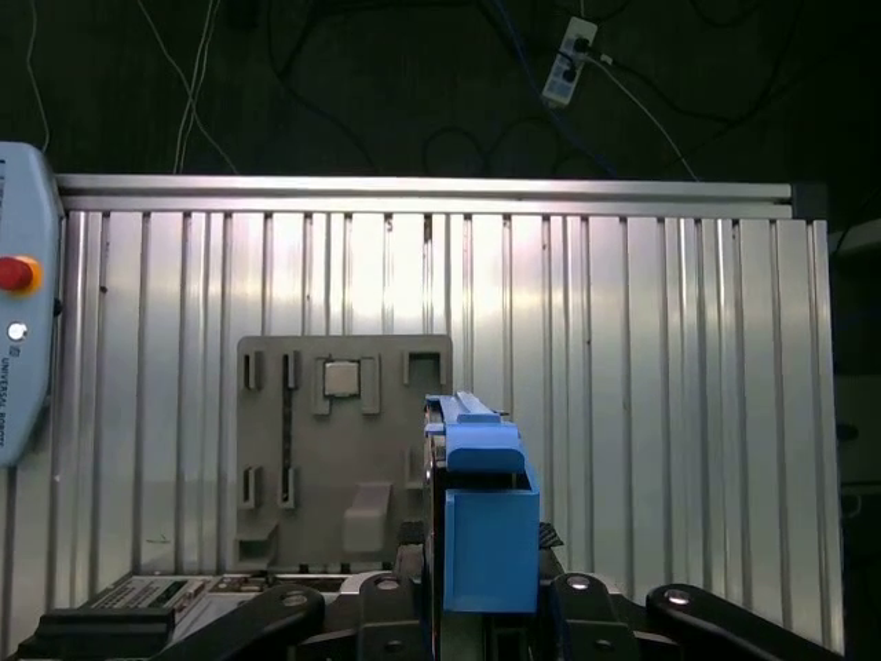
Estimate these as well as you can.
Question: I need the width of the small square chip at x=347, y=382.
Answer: ~1.3 inches

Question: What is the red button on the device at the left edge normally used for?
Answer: Stopping the robot in an emergency

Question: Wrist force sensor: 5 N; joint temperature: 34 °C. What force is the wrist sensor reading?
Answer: The wrist force sensor is reading 5 N.

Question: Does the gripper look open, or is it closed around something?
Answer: Closed around a blue part

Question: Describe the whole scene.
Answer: A robot gripper with a blue part in front of it is above a ridged metal table. A grey fixture with slots and a small square piece sits on the table, and a light blue control device is at the left edge. Beyond the table is a dark floor with loose cables and a white power strip.

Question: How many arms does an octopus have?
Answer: An octopus has eight arms.

